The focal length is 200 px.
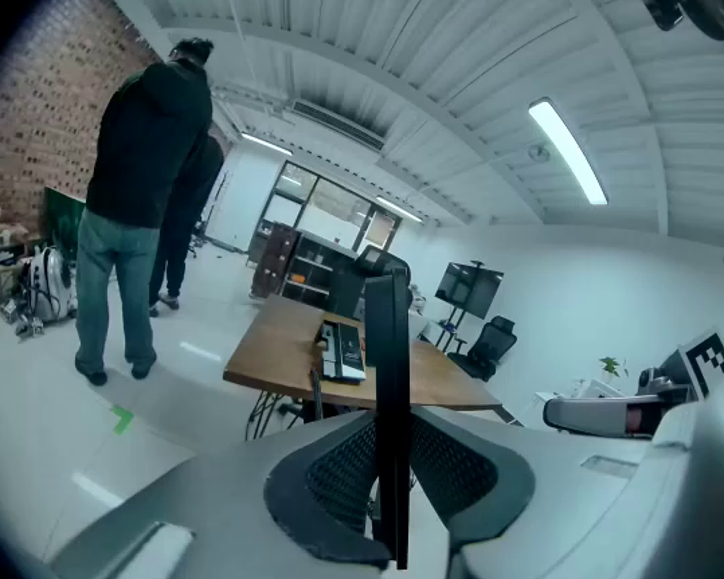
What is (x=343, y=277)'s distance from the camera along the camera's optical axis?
1.031 m

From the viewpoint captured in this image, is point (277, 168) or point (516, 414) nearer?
point (516, 414)

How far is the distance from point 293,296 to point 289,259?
46.3cm

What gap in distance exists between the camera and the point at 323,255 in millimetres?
2307

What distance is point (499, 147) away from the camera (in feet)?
5.299

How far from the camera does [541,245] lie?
2038 mm

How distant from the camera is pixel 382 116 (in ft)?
6.969

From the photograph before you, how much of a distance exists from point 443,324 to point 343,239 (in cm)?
274.5

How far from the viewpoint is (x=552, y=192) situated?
1668 mm

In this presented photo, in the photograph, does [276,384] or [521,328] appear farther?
[521,328]

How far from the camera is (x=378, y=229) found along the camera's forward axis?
420.3 centimetres

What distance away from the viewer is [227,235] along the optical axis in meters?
4.007

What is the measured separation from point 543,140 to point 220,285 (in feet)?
12.633

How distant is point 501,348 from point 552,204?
77.68 inches

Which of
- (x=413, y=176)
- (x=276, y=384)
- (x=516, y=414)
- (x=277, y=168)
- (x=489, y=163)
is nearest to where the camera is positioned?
(x=276, y=384)

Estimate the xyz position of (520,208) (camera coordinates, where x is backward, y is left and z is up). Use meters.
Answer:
(-2.301, -2.239, 1.193)

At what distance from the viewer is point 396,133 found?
2.308 m

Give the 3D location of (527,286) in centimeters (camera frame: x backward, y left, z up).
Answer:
(-204.7, -204.2, 5.0)

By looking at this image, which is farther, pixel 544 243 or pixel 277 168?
pixel 277 168

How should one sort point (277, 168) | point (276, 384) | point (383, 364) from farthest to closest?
point (277, 168) > point (276, 384) > point (383, 364)

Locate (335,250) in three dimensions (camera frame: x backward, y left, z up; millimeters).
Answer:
(-2317, 311, 448)

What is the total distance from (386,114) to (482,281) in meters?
2.534

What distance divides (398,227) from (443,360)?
3726 millimetres
